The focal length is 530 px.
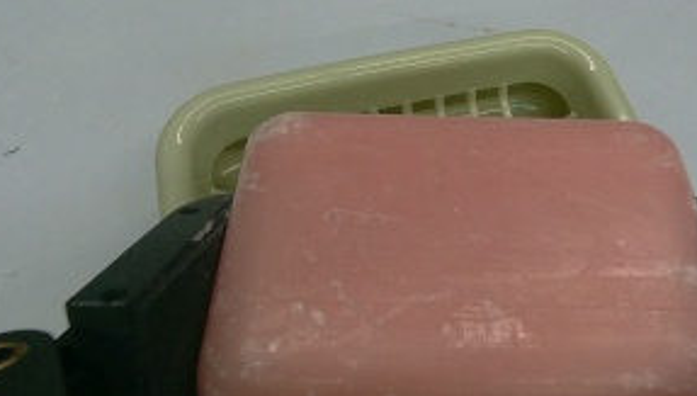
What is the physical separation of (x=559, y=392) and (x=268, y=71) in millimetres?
146

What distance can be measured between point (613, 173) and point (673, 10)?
0.504ft

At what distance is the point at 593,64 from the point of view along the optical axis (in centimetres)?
13.9

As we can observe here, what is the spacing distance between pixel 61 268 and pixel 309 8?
0.381 ft

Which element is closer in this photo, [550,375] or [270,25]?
[550,375]

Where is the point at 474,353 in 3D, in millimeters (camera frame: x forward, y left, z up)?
(65, -16, -20)

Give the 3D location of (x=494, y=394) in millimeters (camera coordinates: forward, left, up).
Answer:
(63, -18, -24)

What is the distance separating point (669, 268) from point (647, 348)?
0.013m

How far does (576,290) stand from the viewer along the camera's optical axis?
68 millimetres

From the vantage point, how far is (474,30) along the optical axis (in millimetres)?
187

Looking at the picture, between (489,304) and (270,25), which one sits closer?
(489,304)

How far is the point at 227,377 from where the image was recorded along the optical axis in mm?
68

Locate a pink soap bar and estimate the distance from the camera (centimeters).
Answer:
[474, 285], 7.0 centimeters

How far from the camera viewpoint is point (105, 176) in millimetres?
167

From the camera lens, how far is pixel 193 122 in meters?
0.136

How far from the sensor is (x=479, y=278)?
70 mm

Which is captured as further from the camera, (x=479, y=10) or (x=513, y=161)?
(x=479, y=10)

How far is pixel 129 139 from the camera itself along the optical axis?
0.172 m

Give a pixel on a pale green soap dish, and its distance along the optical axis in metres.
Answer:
(401, 83), 0.144 metres
